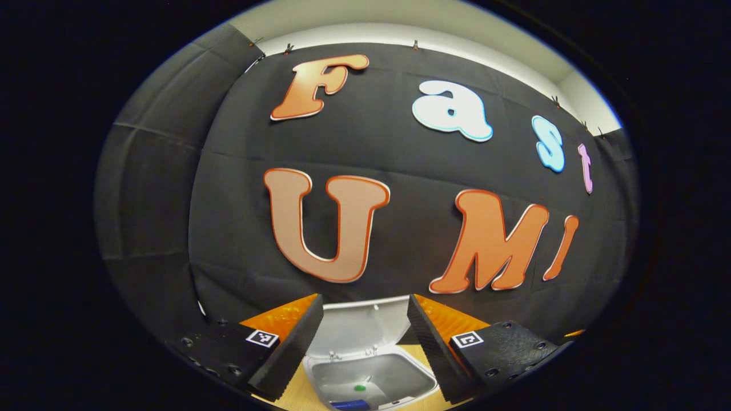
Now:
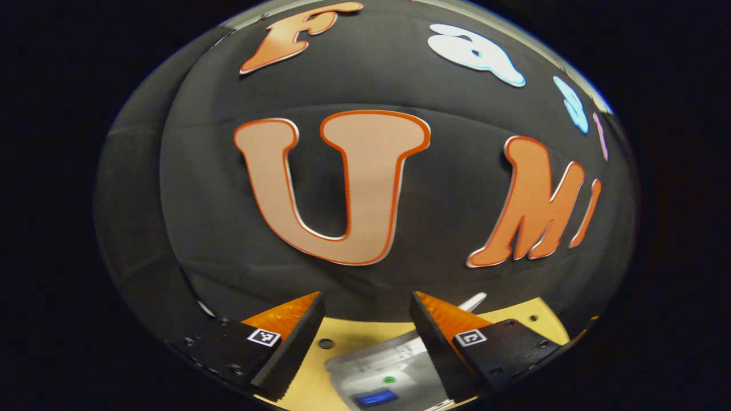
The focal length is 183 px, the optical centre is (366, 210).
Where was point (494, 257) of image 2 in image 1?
[453, 286]
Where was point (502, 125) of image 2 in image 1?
[458, 181]
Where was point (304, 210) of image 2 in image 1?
[308, 237]
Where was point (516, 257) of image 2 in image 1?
[477, 287]
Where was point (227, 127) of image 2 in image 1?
[256, 164]
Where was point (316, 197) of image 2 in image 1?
[317, 229]
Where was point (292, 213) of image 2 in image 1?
[299, 239]
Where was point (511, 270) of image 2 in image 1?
[475, 299]
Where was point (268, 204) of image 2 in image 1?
[281, 230]
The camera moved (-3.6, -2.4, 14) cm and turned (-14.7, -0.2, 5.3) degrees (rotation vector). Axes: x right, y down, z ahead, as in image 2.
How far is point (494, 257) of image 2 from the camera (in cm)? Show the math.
Match in image 1: (453, 286)
Lens distortion: too large to triangulate
Estimated depth ≈ 34.0 cm
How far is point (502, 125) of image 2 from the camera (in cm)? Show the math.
Match in image 1: (458, 181)
Lens distortion: too large to triangulate
Estimated depth ≈ 24.3 cm
